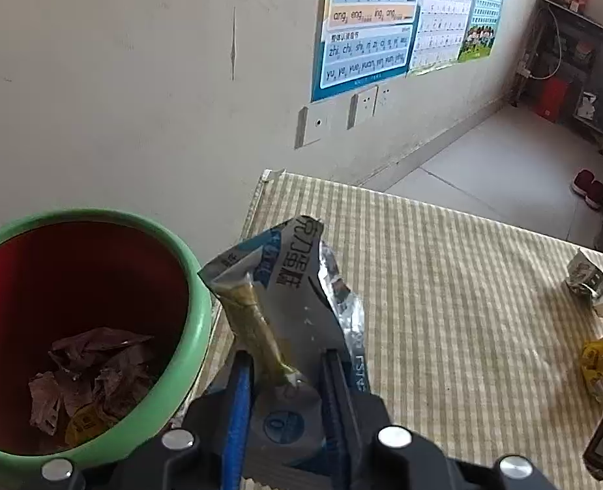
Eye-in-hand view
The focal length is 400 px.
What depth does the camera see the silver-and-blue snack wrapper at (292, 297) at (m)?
The depth is 0.118 m.

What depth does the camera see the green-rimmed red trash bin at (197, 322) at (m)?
The depth is 0.253 m.

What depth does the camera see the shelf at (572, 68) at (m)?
The depth is 1.900 m.

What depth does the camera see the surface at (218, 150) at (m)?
The depth is 0.630 m.

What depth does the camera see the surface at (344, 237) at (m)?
The depth is 0.381 m.

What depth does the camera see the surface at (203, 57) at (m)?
The depth is 0.505 m.

